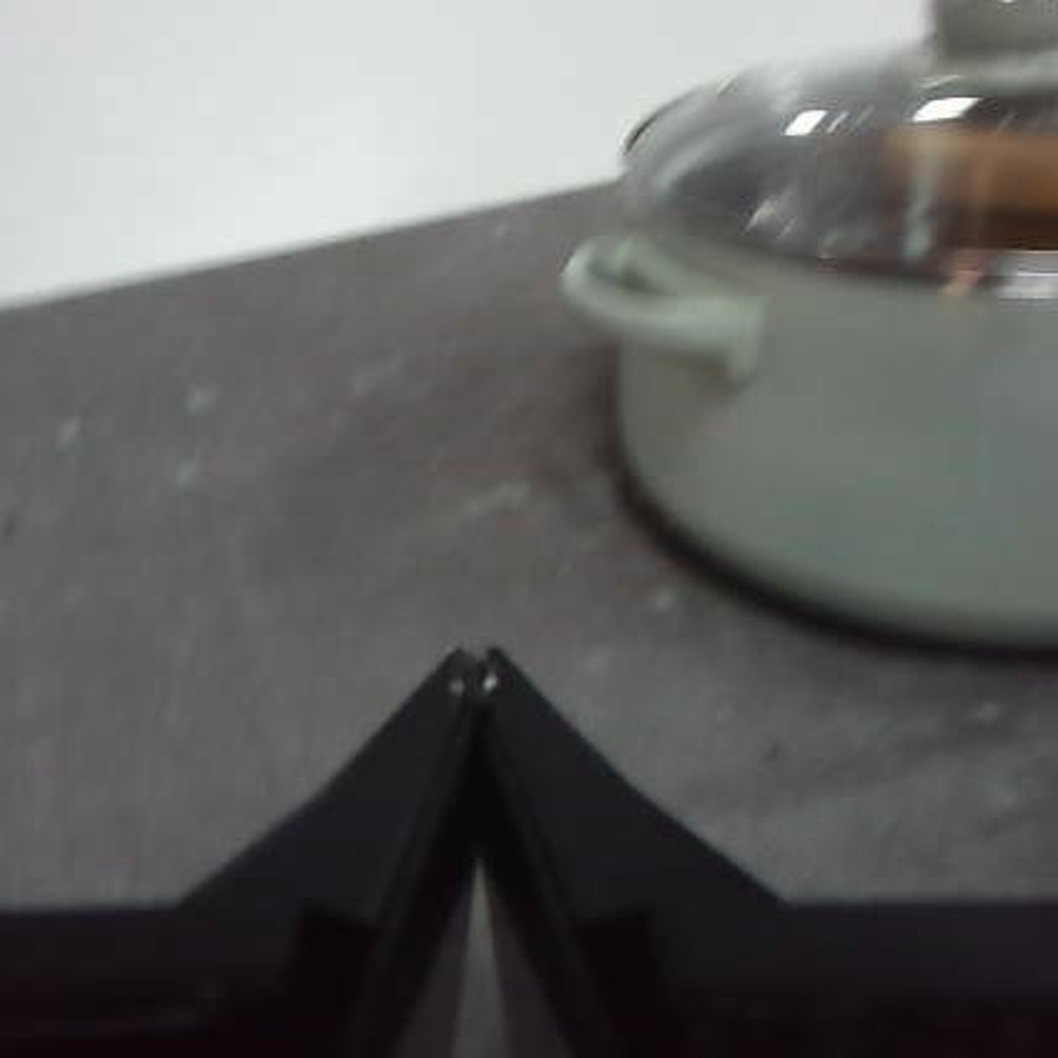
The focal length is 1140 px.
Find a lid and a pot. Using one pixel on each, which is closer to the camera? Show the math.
Lid: pixel (958, 119), depth ≈ 36.6 cm
Pot: pixel (908, 460), depth ≈ 32.0 cm
Compare the depths: 32.0 < 36.6
Closer to the camera: pot
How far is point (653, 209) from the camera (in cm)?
36.6
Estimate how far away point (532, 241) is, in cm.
72.4
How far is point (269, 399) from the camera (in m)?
0.567
